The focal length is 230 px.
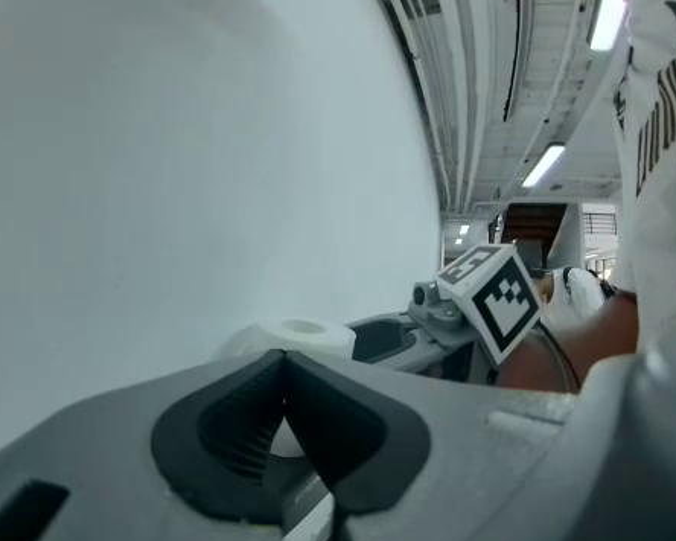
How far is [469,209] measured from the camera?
4.080 meters

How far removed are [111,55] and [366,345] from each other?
0.320 metres

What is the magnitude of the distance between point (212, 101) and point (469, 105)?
206.3 cm

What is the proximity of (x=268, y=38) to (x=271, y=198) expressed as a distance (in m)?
0.200

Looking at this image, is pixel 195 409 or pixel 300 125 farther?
pixel 300 125

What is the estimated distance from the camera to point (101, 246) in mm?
89

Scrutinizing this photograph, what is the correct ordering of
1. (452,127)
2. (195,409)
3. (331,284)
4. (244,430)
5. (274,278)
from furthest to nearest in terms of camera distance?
(452,127), (331,284), (274,278), (244,430), (195,409)

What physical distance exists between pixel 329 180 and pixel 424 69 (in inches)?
60.19

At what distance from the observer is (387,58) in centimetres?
69.3

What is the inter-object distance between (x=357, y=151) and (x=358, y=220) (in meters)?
0.141

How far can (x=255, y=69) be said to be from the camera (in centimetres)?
17.4

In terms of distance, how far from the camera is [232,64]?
0.148m

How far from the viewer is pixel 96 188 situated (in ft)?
0.263

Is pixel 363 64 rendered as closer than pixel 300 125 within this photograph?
No

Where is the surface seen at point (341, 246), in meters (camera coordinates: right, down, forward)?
(0.007, -0.042, 0.404)

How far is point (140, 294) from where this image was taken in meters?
0.117

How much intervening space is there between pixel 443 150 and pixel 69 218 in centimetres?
272.7

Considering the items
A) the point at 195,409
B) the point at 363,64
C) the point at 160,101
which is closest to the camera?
the point at 195,409

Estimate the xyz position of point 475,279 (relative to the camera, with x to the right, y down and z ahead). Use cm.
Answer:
(9.8, 0.8, 16.1)

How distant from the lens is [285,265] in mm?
265

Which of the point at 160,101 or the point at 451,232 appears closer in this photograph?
the point at 160,101

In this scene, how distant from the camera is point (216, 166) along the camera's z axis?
159 mm

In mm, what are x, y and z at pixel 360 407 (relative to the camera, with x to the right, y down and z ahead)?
(8, 43, 69)
